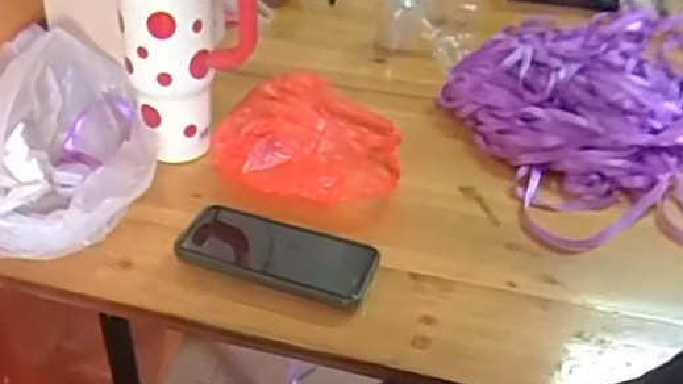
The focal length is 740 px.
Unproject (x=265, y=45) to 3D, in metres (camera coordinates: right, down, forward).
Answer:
(-0.097, -0.184, 0.938)

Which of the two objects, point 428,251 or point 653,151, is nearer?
point 428,251

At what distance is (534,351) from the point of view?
1.851ft

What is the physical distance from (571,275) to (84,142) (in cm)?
46.4

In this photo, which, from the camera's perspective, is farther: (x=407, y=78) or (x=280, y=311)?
(x=407, y=78)

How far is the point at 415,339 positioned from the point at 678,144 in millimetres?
374

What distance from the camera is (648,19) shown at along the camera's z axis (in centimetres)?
102.2

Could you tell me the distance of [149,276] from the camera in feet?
1.99

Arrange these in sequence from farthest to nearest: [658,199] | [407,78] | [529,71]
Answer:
[407,78], [529,71], [658,199]

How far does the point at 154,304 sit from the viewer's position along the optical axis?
0.58 m

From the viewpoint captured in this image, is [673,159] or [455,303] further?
[673,159]

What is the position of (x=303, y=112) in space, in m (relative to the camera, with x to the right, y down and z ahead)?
(-0.039, -0.080, 0.754)

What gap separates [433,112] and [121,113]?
336 mm

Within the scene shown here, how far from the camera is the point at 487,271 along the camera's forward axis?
0.63m

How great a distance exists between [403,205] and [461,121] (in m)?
0.16

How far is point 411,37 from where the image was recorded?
0.94 metres

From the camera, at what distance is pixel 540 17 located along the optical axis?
3.420ft

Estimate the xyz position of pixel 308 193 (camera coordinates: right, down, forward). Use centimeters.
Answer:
(-3.1, 0.2, 68.3)

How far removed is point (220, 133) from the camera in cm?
71.2

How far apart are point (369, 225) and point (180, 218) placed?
172 mm

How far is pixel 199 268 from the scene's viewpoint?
602 mm

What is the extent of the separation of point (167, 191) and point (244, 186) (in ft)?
0.26

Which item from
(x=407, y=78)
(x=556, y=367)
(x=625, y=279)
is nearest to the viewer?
(x=556, y=367)
